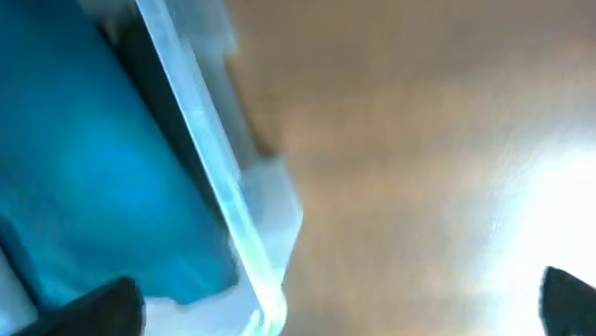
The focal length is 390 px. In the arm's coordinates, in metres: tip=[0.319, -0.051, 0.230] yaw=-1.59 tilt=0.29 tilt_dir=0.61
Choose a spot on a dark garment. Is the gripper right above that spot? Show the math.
Dark garment: pixel (75, 179)
Where the gripper would land: (376, 139)
Gap right in the image ≈ -0.183 m
Gap up in the image ≈ -0.013 m
Image right, in the arm's axes = (cos(yaw), sin(yaw)) = (cos(-1.59), sin(-1.59)) = (-0.019, -1.000)
Image up, in the arm's axes = (-sin(yaw), cos(yaw)) = (1.000, -0.019)
Move = gap right × image right + gap up × image up = -0.183 × (-0.019, -1.000) + (-0.013) × (1.000, -0.019) = (-0.010, 0.183) m
Goal = tip + move = (0.319, -0.051) + (-0.010, 0.183) = (0.309, 0.132) m
Length of the move = √((-0.010)² + 0.183²) = 0.183 m
Lined up (within 0.02 m)? 0.183 ≥ 0.02, so no
